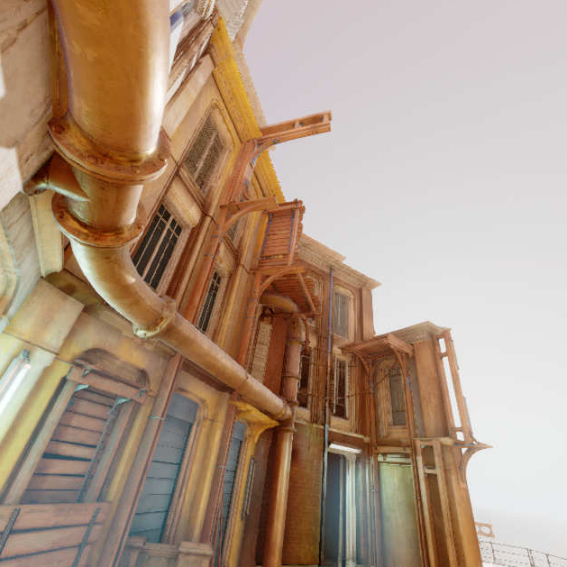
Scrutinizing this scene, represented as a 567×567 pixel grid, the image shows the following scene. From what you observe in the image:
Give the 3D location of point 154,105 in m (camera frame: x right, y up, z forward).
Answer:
(-0.76, 1.06, 1.70)

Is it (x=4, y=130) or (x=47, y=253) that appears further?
(x=47, y=253)

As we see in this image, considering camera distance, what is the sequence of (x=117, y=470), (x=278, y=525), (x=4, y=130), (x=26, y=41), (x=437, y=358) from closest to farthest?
(x=26, y=41), (x=4, y=130), (x=117, y=470), (x=278, y=525), (x=437, y=358)

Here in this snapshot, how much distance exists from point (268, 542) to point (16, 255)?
9862 mm

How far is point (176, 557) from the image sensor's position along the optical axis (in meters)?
4.94

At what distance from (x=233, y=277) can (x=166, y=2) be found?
8137 millimetres

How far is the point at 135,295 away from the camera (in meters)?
3.78

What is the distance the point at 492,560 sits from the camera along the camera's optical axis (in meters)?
69.5

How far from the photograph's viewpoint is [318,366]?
12992mm

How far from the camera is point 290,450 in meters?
9.77

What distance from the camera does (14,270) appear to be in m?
2.89

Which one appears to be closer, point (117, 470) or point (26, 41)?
point (26, 41)

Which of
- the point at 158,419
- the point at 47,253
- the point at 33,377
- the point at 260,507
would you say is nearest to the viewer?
the point at 47,253

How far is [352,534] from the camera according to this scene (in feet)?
35.2

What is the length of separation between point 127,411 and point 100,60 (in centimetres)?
516

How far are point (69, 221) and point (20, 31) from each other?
149 cm

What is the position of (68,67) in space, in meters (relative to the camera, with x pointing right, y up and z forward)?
(-1.13, 1.14, 1.51)

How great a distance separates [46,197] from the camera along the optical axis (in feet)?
8.32

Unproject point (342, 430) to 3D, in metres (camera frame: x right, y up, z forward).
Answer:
(2.50, -6.17, 12.16)

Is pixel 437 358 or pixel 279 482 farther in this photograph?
pixel 437 358

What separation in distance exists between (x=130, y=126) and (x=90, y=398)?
14.7ft

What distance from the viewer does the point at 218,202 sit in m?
8.44

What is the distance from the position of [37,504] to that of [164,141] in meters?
4.61
